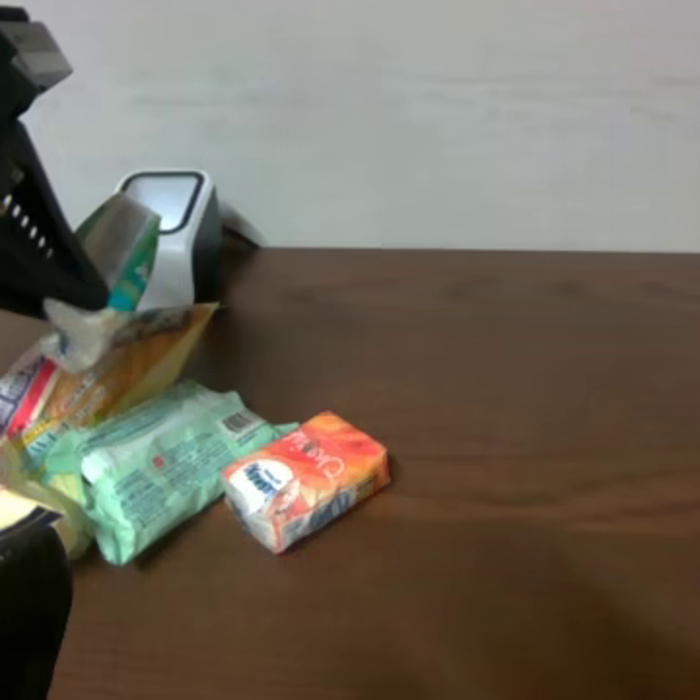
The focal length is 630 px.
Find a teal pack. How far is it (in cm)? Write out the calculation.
Position in the image: (150, 459)
Edge pixels: (86, 505), (238, 397)
Apparent size = √((238 − 86)² + (505 − 397)²) = 186 px
Actual size ≈ 9.7 cm
Depth = focal length × actual size / apparent size = 630 × 9.7 / 186 = 32.9 cm
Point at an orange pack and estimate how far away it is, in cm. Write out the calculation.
Position in the image: (300, 479)
Edge pixels: (239, 517), (372, 439)
Apparent size = √((372 − 239)² + (517 − 439)²) = 154 px
Actual size ≈ 7.5 cm
Depth = focal length × actual size / apparent size = 630 × 7.5 / 154 = 30.7 cm
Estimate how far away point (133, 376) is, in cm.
33.7
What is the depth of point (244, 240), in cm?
62.8
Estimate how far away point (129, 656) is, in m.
0.258
